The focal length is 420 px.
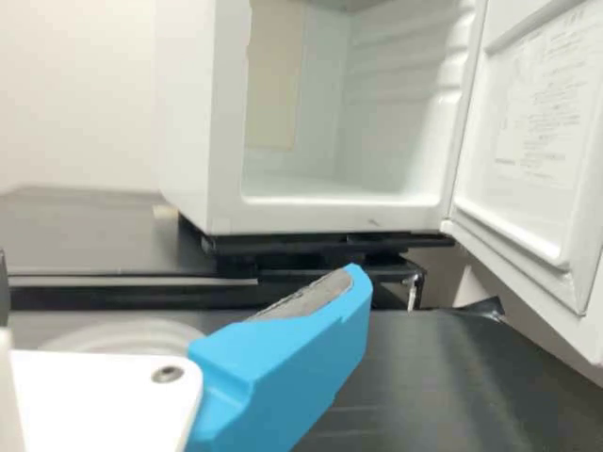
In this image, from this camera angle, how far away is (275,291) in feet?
1.450

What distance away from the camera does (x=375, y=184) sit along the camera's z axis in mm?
658

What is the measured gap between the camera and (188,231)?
1.923 feet

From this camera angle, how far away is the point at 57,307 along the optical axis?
1.264ft

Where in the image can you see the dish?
(133, 331)

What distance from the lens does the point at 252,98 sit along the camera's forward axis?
716 mm
